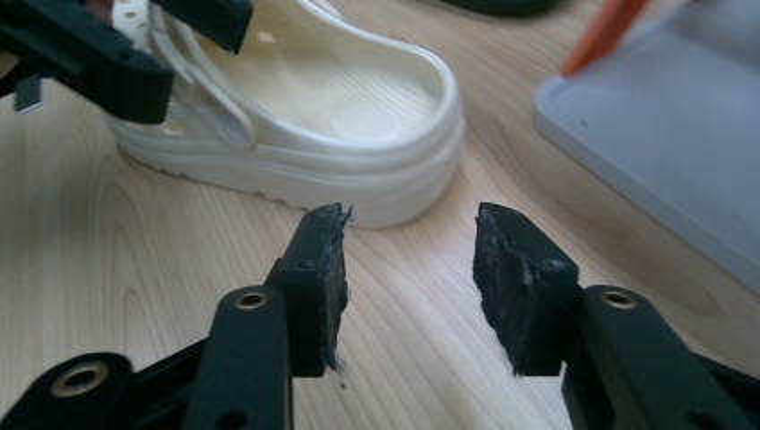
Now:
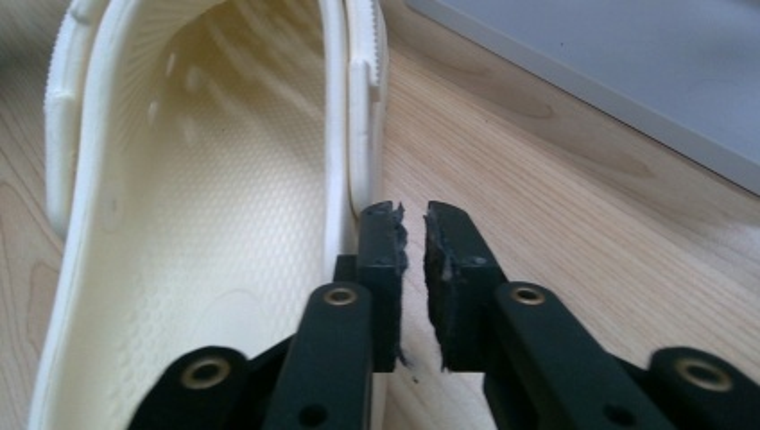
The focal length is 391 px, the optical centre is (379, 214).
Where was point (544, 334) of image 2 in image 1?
on the gripper
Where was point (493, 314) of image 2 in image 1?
on the gripper
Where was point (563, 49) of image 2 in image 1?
[736, 224]
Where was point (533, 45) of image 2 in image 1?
[693, 214]
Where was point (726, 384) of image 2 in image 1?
on the gripper
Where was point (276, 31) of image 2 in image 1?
hidden
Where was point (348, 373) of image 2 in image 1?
on the gripper
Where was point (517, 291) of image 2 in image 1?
on the gripper
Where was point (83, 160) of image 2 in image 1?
hidden
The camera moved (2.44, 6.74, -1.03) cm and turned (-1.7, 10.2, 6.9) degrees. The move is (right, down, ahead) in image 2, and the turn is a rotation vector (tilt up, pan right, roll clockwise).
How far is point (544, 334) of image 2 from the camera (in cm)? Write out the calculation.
In image 1: it moves with the camera, so can't triangulate
Depth ≈ 6.0 cm
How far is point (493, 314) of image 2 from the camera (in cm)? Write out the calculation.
In image 1: it moves with the camera, so can't triangulate
Depth ≈ 7.1 cm
